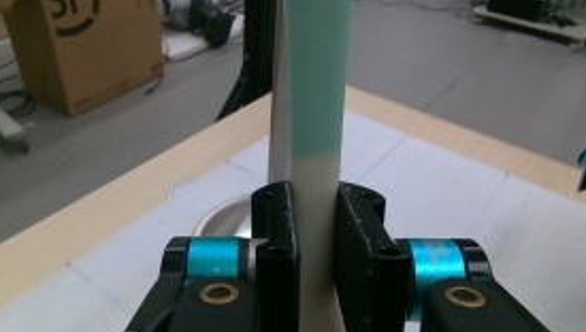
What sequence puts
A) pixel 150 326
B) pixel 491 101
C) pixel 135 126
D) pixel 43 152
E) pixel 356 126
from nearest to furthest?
pixel 150 326
pixel 356 126
pixel 43 152
pixel 135 126
pixel 491 101

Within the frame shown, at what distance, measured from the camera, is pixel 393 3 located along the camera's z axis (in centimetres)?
336.9

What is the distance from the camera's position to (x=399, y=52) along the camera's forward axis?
2.619 metres

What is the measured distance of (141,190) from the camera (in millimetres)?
480

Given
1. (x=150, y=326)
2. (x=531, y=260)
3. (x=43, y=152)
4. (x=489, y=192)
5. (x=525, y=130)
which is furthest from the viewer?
(x=525, y=130)

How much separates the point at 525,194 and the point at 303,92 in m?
0.502

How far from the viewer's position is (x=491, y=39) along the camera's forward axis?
289.2 centimetres

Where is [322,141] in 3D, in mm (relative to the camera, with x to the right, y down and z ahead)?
(6, -5, 91)

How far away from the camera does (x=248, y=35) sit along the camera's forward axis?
4.696 feet

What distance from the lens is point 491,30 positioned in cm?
303.7

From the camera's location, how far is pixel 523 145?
1.892m

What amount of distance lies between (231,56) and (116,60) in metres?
0.645

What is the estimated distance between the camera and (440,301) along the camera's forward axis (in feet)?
0.226

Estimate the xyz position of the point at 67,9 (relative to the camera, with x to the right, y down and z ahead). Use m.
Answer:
(-0.786, -0.543, 1.603)

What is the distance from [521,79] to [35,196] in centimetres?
227.7

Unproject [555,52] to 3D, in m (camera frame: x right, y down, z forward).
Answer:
(1.521, -0.658, 2.816)

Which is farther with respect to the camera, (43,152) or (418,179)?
(43,152)

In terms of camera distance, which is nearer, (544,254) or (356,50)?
(544,254)

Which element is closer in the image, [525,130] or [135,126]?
[135,126]

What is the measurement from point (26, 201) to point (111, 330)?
4.051ft

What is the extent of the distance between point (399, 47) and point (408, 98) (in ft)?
2.068

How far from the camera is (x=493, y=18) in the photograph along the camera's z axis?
307.8 centimetres

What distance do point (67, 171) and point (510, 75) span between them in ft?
7.085
